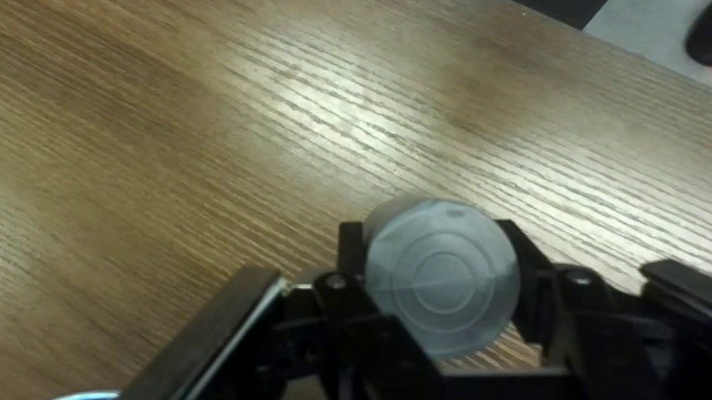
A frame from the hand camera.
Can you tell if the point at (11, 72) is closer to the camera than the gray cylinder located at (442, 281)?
nope
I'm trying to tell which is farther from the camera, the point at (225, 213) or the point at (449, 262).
Depth comparison of the point at (225, 213) and the point at (449, 262): the farther is the point at (225, 213).
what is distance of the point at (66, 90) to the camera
From the lens, the point at (66, 90) is about 26.5 centimetres away.
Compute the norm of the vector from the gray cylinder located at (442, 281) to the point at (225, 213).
The real-world distance between the gray cylinder located at (442, 281) and the point at (225, 213) is approximately 13.9 centimetres.
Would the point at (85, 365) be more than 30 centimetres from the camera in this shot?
nope
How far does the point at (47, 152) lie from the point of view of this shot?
The point at (47, 152) lies at roughly 26.0 centimetres from the camera.
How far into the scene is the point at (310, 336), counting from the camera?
From the lens, the point at (310, 336) is about 11.6 centimetres away.
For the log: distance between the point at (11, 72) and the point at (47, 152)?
Measured in 3D, the distance from the point at (11, 72) to the point at (47, 152) is 5.0 centimetres.
